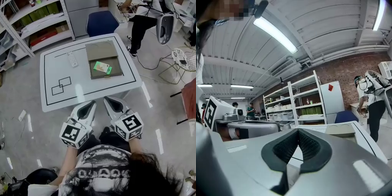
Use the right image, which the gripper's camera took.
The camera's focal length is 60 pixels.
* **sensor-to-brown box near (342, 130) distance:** 0.35 m
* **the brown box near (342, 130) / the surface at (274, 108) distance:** 2.70 m
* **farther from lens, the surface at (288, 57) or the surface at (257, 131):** The surface at (288, 57)
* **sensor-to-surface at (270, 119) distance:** 2.64 m
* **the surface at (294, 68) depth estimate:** 2.24 m
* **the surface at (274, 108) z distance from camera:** 2.68 m
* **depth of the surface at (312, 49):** 1.67 m
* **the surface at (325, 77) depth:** 1.99 m
